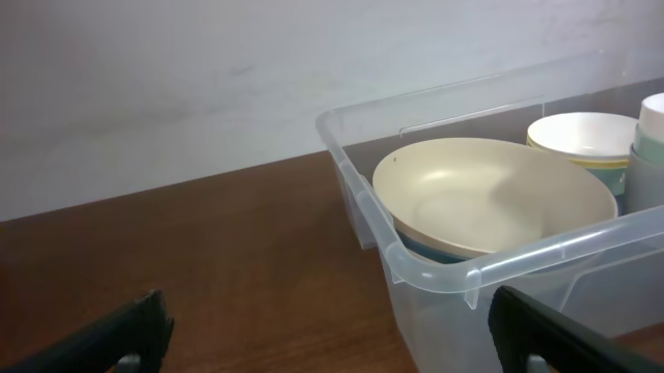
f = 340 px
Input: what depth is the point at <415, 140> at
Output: Roughly 41.3 cm from the viewpoint.
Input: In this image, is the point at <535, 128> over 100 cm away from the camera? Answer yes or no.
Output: No.
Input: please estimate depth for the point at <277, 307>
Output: Close to 32.2 cm.
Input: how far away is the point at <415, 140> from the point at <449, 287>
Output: Close to 28.8 cm.
